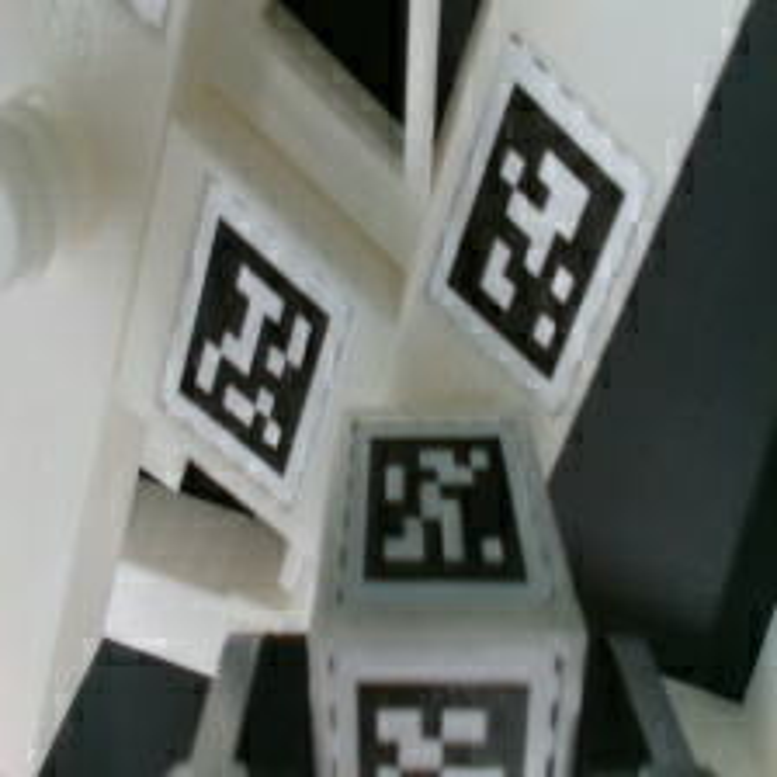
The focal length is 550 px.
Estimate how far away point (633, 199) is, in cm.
8.5
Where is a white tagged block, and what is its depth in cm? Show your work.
Location: (549, 206)
Edge pixels: (459, 201), (623, 258)
Size in the image = √((623 − 459)² + (258 − 201)²) = 174 px
True size ≈ 2.7 cm
Distance from the camera = focal length × true size ÷ size in the image = 550 × 2.7 ÷ 174 = 8.5 cm
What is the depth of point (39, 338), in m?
0.095
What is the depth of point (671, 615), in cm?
22.0
